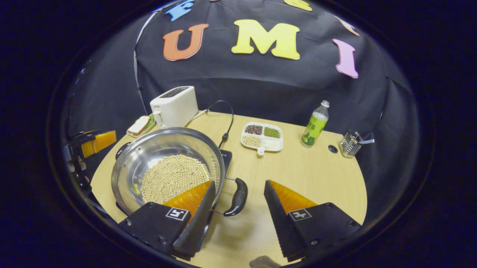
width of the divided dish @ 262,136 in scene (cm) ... 16.1
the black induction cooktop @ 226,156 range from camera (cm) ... 32.6
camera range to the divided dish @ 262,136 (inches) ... 17.6
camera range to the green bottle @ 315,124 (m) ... 0.362
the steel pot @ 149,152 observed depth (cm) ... 26.2
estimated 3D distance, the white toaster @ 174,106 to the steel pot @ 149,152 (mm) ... 216
